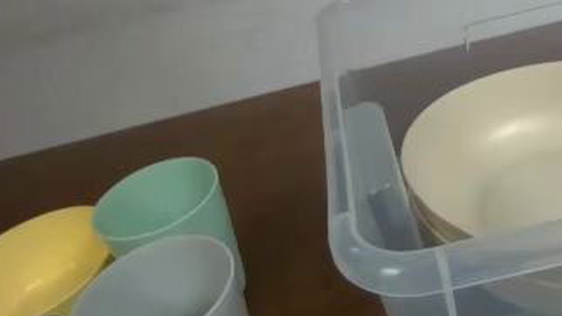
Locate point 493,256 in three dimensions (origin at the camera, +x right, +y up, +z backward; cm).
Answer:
(6.5, -3.0, -16.5)

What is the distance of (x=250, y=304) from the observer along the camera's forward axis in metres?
0.362

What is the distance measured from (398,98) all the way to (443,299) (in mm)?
246

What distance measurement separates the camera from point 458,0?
0.366 metres

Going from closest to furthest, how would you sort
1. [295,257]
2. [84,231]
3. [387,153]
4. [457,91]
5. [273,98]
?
[387,153] < [457,91] < [295,257] < [84,231] < [273,98]

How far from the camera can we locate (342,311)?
333 millimetres

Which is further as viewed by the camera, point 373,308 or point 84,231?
point 84,231

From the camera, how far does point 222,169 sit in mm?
521

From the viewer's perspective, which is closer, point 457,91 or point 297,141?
point 457,91

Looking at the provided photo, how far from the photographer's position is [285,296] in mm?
360

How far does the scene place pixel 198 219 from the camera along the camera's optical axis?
0.314 meters

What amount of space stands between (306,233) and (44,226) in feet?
0.631

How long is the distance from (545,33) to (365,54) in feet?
0.421

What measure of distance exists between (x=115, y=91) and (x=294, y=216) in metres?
0.308

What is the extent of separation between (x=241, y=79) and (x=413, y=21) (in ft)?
0.924

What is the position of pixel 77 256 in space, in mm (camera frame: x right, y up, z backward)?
(-149, -72, -440)

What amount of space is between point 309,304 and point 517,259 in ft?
0.652

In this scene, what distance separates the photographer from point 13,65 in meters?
0.632

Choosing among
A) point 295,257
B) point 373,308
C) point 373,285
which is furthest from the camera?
point 295,257

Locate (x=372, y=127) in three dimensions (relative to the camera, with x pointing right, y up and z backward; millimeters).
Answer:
(47, 15, -283)

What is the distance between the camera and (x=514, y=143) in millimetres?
357

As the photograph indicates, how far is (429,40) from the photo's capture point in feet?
1.252

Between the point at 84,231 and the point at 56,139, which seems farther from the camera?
the point at 56,139
